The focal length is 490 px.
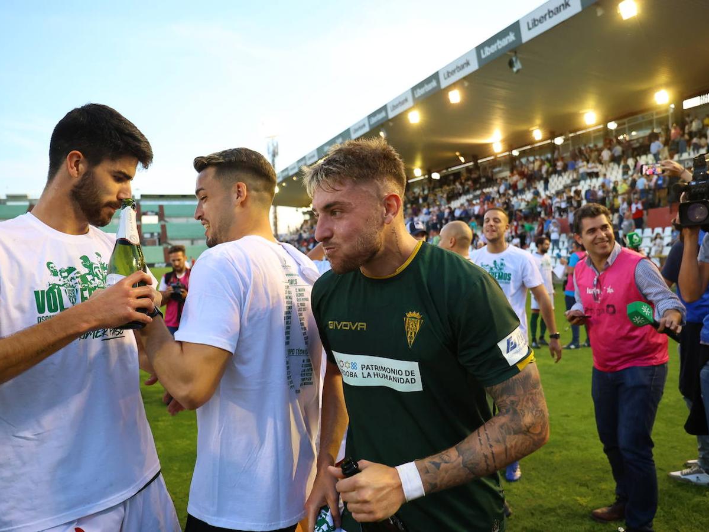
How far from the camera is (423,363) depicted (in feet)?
5.47

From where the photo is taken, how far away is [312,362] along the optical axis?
216 cm

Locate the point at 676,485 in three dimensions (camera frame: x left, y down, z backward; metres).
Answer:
(-2.68, 1.82, -4.08)

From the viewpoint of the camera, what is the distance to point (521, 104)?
1947cm

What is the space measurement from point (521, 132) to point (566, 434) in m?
21.7

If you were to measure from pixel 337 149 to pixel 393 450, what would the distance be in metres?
1.13

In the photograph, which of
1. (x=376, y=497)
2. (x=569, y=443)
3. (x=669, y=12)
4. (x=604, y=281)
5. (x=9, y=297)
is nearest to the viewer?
(x=376, y=497)

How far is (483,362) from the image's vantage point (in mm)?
1575

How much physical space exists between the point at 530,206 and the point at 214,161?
22.7 m

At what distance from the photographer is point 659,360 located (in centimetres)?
345

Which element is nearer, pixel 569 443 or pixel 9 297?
pixel 9 297

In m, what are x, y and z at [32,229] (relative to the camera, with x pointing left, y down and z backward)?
(1.21, -0.14, -1.85)

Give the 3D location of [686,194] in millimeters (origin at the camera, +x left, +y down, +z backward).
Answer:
(-2091, -451, -3079)

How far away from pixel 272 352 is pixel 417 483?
762mm

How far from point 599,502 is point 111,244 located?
396 cm

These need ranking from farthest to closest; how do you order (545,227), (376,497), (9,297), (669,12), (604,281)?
(545,227), (669,12), (604,281), (9,297), (376,497)

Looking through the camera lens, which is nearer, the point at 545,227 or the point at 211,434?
the point at 211,434

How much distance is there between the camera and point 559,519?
3637mm

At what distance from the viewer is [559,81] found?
55.3 feet

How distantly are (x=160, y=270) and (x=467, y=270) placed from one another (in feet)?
158

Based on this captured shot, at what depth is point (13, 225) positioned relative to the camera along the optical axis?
1.81 meters

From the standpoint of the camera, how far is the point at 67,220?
6.46ft
